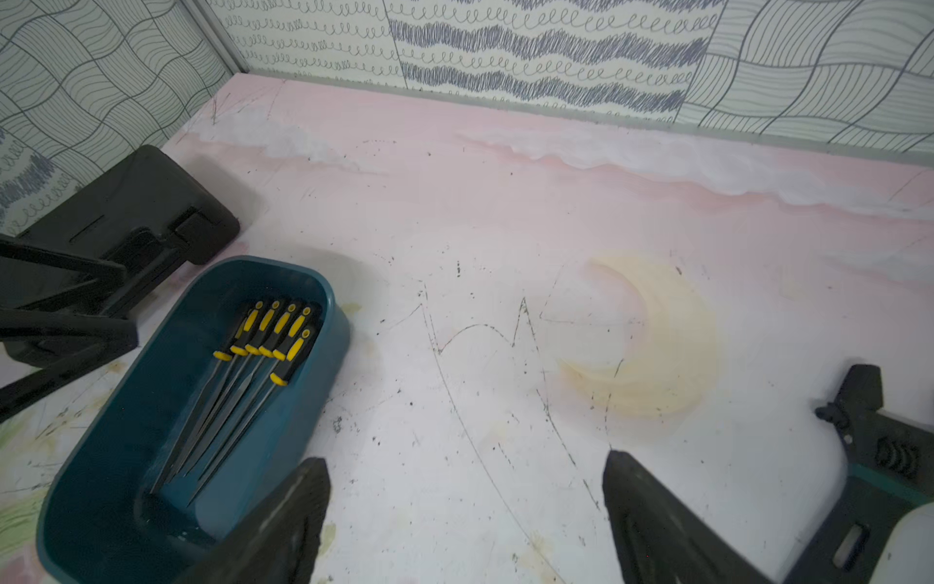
<question>need to line up on the shallow dark teal plastic tub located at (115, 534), how much each way
In cm, please. A rough figure will do. Tell me briefly.</question>
<answer>Approximately 28 centimetres left and 20 centimetres down.</answer>
<question>how far till the fingertips are even with the shallow dark teal plastic tub
In cm, please. A rough figure will do. Tell me briefly.</question>
<answer>9 centimetres more.</answer>
